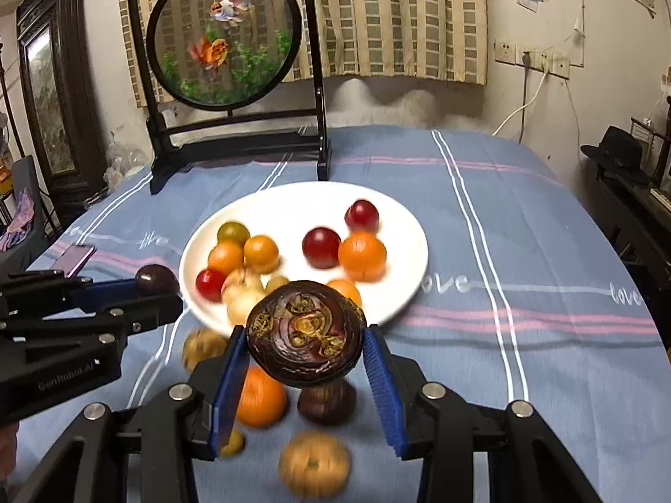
- distance camera to the mangosteen near (308, 334): 0.108 m
- the mangosteen near (308, 334) aperture needed: 0.043 m
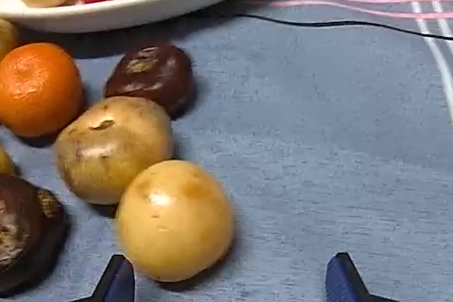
- distance camera to the yellow fruit near (175, 220): 0.117 m
- the yellow fruit near (175, 220) aperture needed: 0.036 m
